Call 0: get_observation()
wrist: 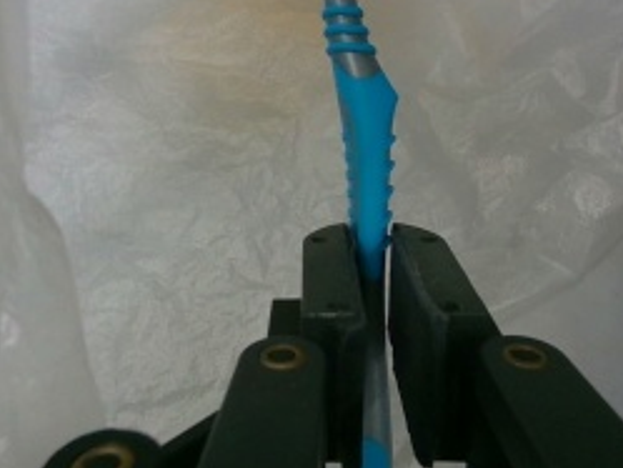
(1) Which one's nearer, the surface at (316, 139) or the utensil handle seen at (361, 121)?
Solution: the utensil handle seen at (361, 121)
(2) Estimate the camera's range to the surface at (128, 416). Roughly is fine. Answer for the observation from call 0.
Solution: 16 centimeters
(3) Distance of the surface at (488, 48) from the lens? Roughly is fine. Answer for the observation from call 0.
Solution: 21 centimeters
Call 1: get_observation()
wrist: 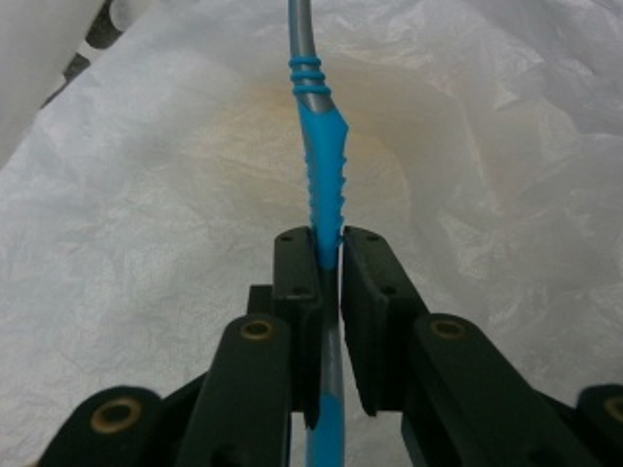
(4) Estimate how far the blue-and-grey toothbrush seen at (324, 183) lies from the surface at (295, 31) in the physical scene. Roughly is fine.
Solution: 4 centimeters
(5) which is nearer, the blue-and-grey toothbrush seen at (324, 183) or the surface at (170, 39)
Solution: the blue-and-grey toothbrush seen at (324, 183)
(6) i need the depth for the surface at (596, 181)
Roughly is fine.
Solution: 19 centimeters
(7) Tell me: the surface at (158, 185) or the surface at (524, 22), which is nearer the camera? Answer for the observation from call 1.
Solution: the surface at (158, 185)
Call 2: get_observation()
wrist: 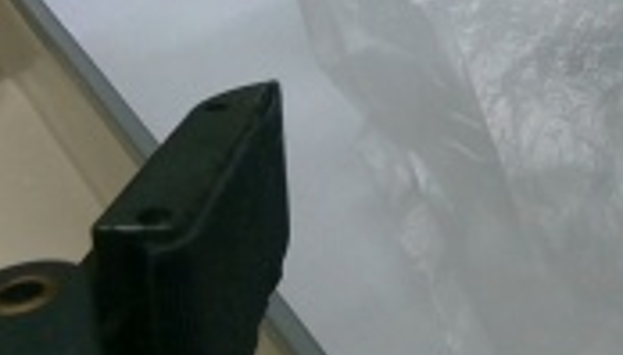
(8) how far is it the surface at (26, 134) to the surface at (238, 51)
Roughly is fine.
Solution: 8 centimeters
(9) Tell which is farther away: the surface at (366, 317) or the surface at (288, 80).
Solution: the surface at (288, 80)
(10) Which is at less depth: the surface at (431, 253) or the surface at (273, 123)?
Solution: the surface at (273, 123)
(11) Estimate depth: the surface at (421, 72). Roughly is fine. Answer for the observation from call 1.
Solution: 20 centimeters
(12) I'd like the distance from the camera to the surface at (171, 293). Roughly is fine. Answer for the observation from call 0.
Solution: 18 centimeters
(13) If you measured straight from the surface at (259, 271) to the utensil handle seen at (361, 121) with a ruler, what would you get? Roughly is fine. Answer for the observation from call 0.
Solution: 10 centimeters
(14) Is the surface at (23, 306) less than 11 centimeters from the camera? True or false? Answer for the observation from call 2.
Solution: true
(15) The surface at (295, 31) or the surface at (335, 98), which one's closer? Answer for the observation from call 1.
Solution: the surface at (295, 31)
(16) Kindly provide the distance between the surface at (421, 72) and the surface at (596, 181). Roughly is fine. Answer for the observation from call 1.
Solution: 9 centimeters
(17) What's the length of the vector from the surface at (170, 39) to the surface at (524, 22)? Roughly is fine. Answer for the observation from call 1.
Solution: 18 centimeters
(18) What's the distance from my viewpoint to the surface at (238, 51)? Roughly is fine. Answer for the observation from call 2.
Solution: 32 centimeters
